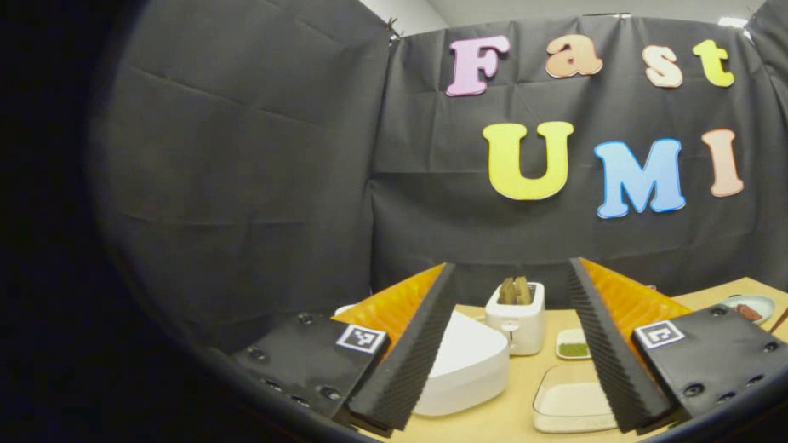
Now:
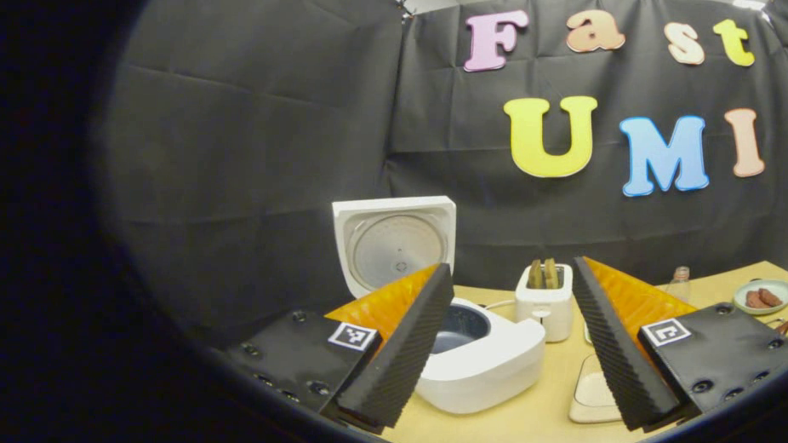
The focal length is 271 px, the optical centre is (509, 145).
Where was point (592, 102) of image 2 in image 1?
[569, 127]
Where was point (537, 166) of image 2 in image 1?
[514, 189]
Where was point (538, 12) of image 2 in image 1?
[519, 37]
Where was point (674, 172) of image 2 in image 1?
[649, 194]
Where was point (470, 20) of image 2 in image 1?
[453, 45]
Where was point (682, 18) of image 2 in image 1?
[661, 40]
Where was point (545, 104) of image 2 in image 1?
[522, 129]
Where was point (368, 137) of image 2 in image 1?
[353, 156]
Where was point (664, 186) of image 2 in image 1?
[639, 207]
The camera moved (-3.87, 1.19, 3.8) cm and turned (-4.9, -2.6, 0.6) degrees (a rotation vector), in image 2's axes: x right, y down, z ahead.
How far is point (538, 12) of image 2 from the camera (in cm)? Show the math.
In image 1: (519, 37)
Lens distortion: too large to triangulate
Depth by eye: about 118.6 cm
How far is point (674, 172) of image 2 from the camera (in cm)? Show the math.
In image 1: (649, 194)
Lens distortion: too large to triangulate
Depth by eye: about 87.6 cm
